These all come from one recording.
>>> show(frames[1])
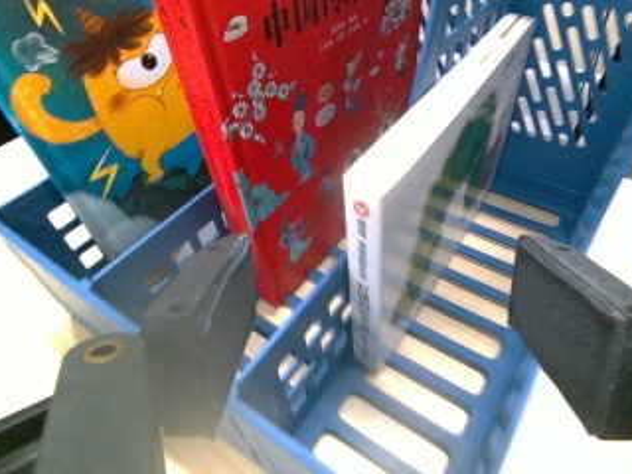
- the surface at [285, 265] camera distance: 0.253 meters.
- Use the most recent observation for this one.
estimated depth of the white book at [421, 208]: 0.181 meters.
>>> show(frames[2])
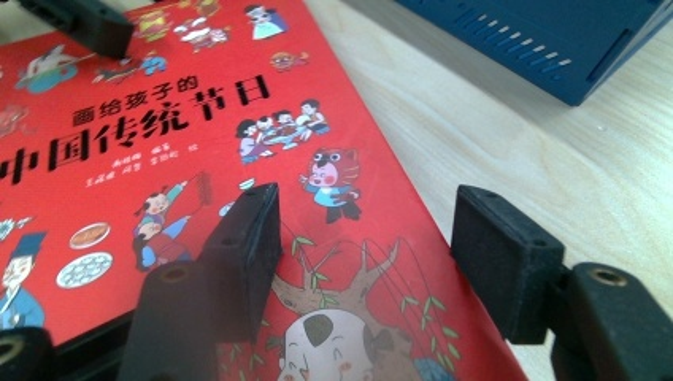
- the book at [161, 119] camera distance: 0.143 meters.
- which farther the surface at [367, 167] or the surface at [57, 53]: The surface at [57, 53].
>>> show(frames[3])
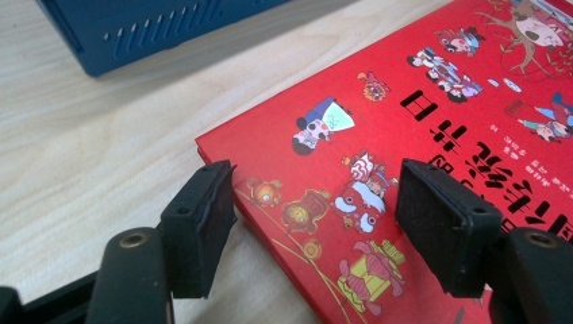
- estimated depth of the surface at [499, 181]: 0.102 meters.
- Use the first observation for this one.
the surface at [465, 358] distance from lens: 0.232 meters.
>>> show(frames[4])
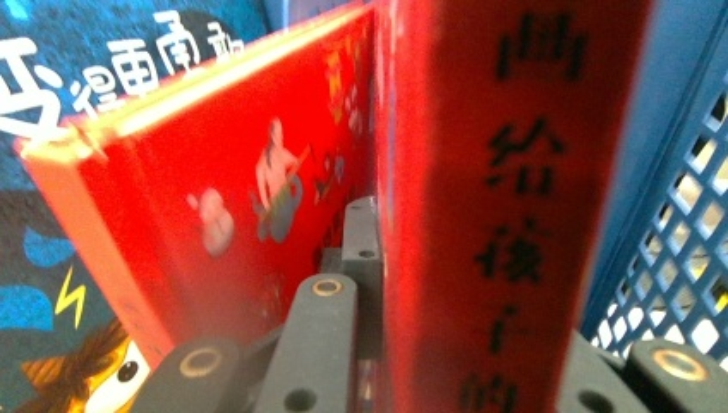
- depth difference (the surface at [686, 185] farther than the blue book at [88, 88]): 0.040 meters.
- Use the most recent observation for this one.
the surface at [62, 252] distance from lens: 0.132 meters.
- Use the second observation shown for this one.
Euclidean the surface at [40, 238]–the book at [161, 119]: 0.061 meters.
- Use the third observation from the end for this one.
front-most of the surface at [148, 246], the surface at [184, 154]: The surface at [148, 246].
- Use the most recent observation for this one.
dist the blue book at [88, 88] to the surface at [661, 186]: 0.262 meters.
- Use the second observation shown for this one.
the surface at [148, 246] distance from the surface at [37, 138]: 0.087 meters.
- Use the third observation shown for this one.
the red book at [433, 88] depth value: 0.126 meters.
